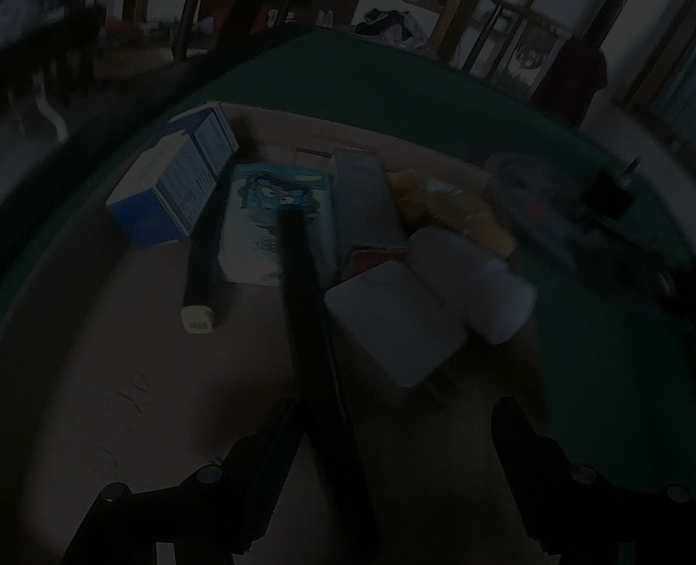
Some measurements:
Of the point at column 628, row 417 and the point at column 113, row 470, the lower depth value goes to the point at column 113, row 470.
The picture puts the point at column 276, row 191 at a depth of 18 cm.
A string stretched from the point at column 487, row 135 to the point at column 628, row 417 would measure 36 cm.
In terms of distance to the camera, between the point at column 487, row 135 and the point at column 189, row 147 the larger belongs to the point at column 487, row 135.
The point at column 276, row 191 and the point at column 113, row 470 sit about 15 cm from each other.
